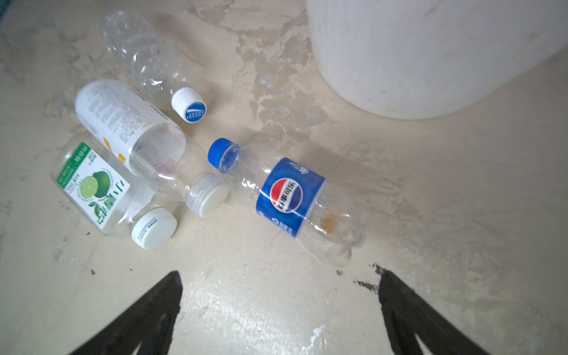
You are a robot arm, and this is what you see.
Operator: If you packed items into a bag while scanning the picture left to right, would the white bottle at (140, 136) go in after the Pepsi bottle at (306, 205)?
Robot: no
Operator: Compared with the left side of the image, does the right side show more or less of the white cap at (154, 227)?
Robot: less
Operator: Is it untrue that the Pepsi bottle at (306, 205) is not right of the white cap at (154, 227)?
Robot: yes
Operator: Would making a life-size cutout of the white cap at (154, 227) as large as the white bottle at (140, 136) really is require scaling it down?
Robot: no
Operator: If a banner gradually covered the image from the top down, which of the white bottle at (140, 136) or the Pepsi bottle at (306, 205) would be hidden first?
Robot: the white bottle
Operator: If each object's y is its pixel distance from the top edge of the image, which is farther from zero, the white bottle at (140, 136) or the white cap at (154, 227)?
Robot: the white cap
